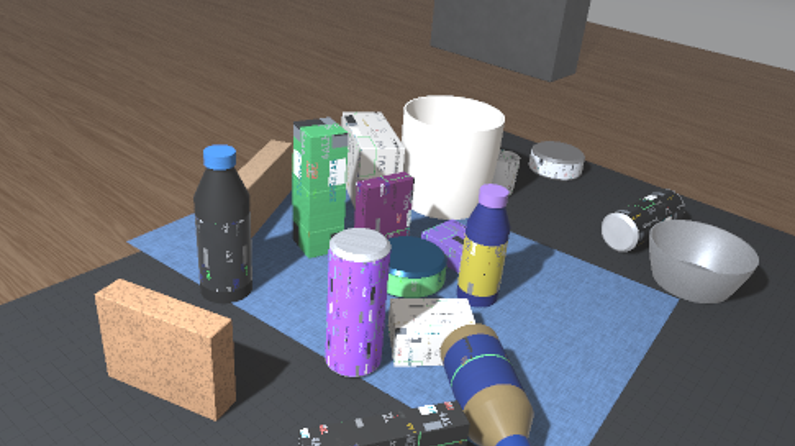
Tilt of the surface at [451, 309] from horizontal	0°
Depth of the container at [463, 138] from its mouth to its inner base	127 millimetres
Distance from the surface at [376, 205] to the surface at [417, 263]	83 millimetres
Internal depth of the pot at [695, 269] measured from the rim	50 millimetres
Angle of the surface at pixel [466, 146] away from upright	1°
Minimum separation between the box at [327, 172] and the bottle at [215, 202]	78 millimetres
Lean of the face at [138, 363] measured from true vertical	0°
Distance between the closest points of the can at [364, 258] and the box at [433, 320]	12 millimetres
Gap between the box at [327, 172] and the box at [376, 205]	15 millimetres
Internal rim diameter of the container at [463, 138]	130 millimetres
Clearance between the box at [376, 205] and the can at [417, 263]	9 millimetres
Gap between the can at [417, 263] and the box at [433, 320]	42 millimetres
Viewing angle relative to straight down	61°
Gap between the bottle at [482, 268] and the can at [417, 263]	16 millimetres
